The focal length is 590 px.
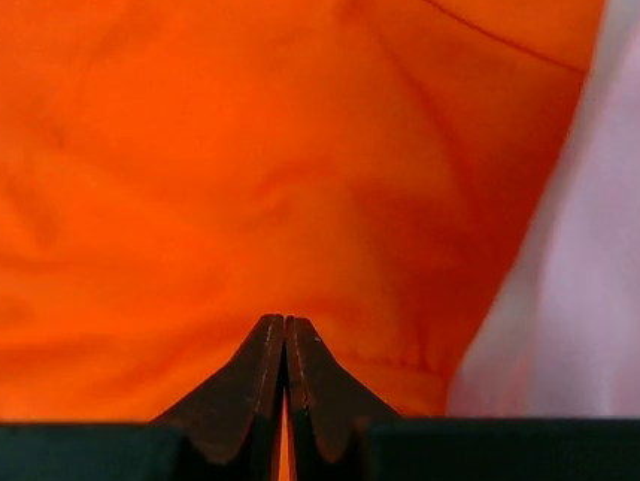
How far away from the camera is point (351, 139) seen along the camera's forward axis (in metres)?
0.218

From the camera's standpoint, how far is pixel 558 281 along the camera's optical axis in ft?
0.511

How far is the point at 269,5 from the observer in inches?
7.83

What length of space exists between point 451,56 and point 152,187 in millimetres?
118

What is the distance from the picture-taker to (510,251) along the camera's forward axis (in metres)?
0.239

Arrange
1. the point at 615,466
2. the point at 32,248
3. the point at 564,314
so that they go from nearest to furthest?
1. the point at 615,466
2. the point at 564,314
3. the point at 32,248

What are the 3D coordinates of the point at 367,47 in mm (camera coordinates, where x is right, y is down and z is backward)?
(16, -68, -207)

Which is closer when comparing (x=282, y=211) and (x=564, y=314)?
(x=564, y=314)

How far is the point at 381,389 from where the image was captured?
25.0 cm

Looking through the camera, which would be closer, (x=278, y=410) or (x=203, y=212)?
(x=278, y=410)

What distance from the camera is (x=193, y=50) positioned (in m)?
0.201

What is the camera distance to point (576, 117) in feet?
0.730

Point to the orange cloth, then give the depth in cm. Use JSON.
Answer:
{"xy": [111, 112], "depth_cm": 20.5}

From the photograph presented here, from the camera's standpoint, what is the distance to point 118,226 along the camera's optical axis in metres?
0.221

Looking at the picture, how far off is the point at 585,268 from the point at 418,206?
0.082m

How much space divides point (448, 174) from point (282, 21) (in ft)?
0.271

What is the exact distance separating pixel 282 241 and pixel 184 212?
39 mm

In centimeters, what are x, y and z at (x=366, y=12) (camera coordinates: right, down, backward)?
(1.6, -7.8, -20.3)
